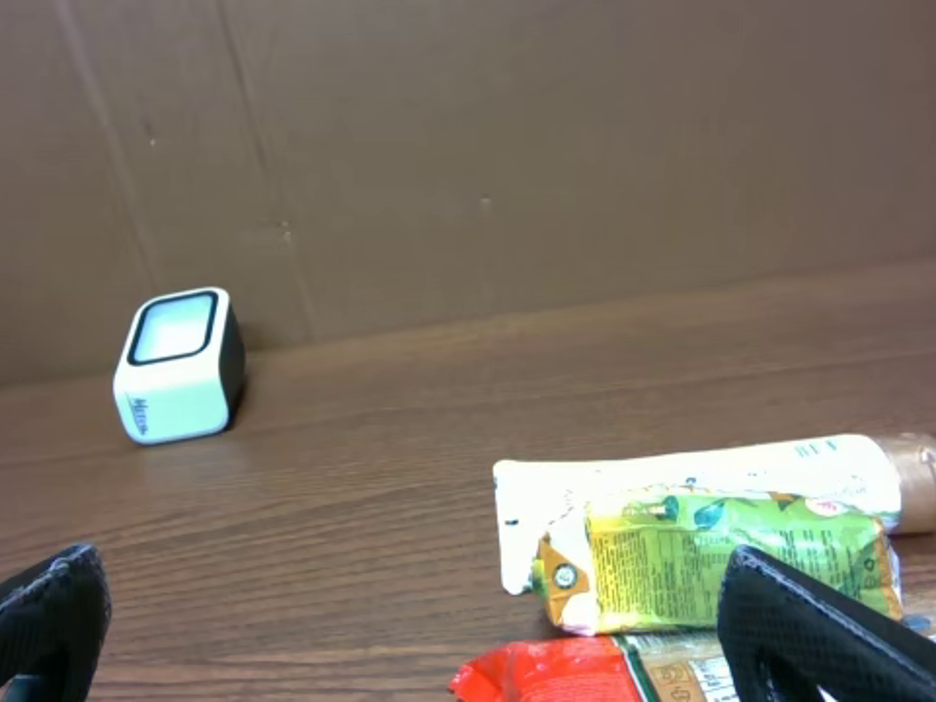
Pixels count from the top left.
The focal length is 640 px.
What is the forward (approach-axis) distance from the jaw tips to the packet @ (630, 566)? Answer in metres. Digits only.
0.130
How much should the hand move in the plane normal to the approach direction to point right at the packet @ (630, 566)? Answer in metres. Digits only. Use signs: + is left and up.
[-0.091, -0.120]
